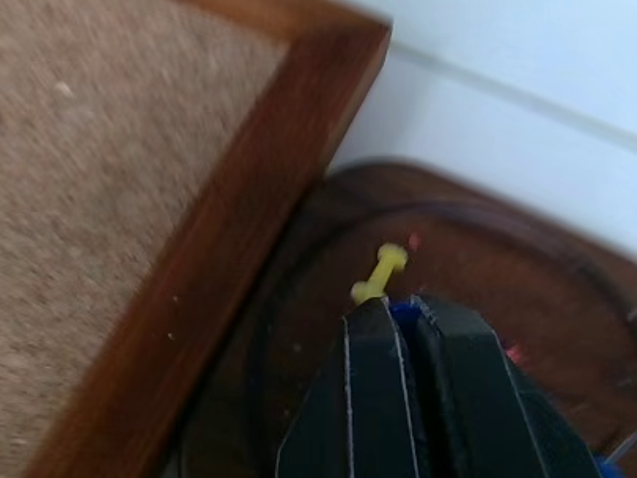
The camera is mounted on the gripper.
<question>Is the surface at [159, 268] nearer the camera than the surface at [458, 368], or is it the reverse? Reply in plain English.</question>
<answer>That would be the surface at [458, 368].</answer>
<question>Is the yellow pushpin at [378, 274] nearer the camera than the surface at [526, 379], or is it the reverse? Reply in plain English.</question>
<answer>That would be the surface at [526, 379].</answer>
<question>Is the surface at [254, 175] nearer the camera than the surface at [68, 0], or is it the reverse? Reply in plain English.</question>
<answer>That would be the surface at [254, 175].</answer>
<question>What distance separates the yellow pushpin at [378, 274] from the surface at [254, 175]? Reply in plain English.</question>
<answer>Around 3.4 cm.</answer>
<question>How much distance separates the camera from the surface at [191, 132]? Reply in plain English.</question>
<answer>Maybe 14.1 cm.</answer>
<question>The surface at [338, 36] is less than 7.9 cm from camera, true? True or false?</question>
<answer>false</answer>
